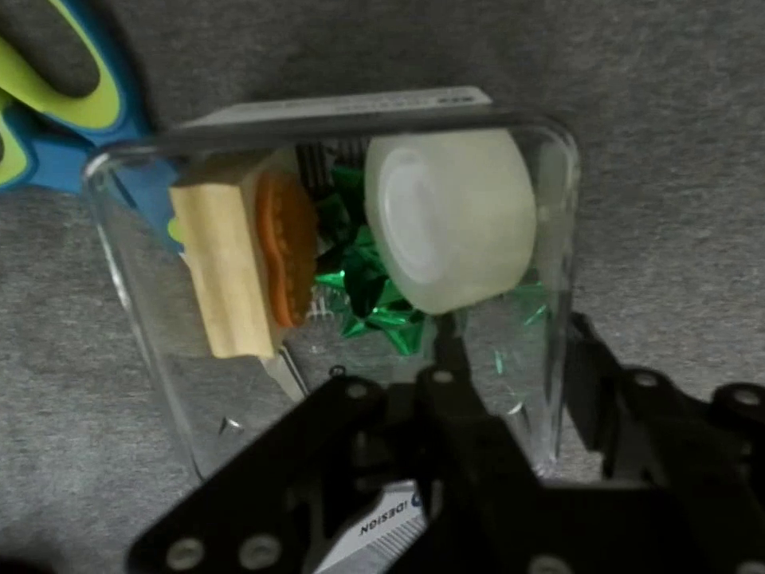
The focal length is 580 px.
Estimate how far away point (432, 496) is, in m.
0.112
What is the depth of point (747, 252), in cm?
21.0
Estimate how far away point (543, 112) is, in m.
0.184
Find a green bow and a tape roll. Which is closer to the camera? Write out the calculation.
Green bow: at (392, 324), depth ≈ 20.4 cm
Tape roll: at (472, 220), depth ≈ 14.0 cm
Compare the depths: 14.0 < 20.4
Answer: tape roll
